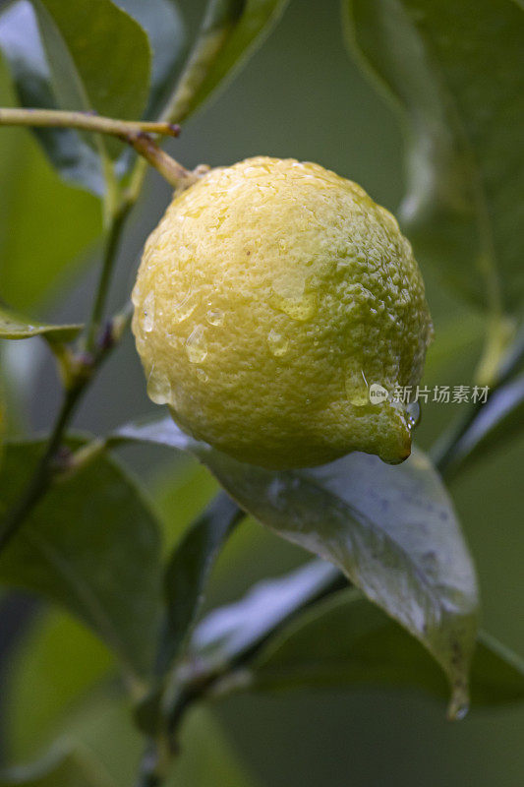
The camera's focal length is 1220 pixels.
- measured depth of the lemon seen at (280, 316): 10.2 in
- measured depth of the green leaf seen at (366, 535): 12.1 in
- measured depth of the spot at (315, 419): 10.5 in
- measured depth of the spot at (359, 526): 12.1 in
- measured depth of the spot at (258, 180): 10.8 in
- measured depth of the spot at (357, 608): 15.1 in
